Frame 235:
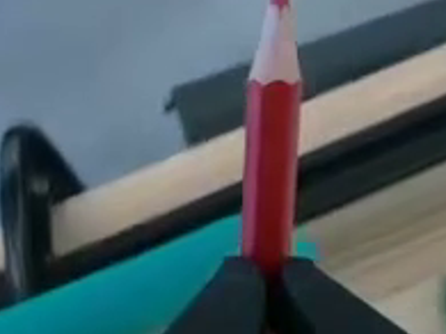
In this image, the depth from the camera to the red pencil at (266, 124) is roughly 9.4 cm.
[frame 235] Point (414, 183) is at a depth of 28.5 cm.
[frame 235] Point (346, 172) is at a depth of 28.4 cm.
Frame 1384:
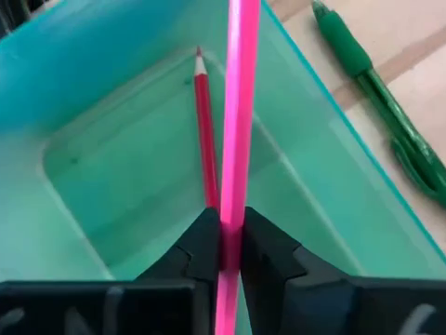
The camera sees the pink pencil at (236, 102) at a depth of 7.7 cm.
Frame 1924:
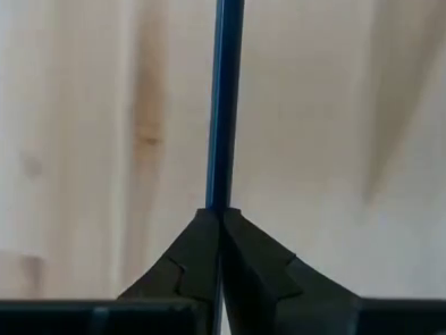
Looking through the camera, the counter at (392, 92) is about 15.1 cm away.
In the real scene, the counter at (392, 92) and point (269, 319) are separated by 12.0 cm, point to point.
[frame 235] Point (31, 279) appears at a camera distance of 24.4 cm.
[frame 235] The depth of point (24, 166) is 27.7 cm.
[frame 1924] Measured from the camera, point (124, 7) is 15.8 cm away.
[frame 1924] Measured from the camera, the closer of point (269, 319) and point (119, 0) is point (269, 319).
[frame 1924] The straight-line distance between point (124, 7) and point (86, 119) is 5.4 cm.
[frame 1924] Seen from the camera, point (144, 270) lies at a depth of 18.3 cm.
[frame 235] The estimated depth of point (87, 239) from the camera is 27.8 cm.
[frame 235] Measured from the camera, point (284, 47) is 9.5 cm away.
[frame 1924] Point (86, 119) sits 17.0 cm from the camera.
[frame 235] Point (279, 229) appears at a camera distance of 9.9 cm.
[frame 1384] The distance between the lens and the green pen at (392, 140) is 16.3 cm.
